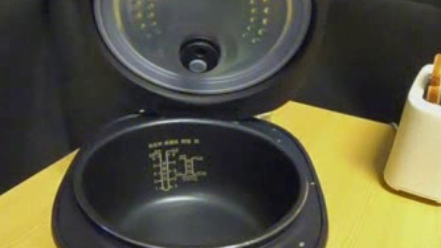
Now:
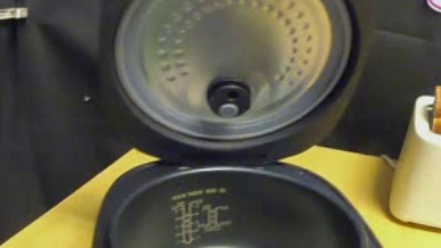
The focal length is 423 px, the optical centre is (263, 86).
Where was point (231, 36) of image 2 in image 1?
[196, 0]
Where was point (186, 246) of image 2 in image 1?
[163, 192]
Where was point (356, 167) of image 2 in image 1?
[360, 133]
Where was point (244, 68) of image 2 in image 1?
[212, 28]
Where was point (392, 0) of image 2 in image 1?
out of view
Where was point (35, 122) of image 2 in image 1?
[66, 83]
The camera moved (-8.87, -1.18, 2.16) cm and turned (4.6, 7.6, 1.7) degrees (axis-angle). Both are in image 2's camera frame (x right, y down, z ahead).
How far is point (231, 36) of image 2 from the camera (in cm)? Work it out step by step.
In image 1: (196, 0)
Lens distortion: too large to triangulate
Depth by eye ≈ 36.3 cm
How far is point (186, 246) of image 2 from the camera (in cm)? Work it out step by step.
In image 1: (163, 192)
Lens distortion: too large to triangulate
Depth by eye ≈ 41.4 cm
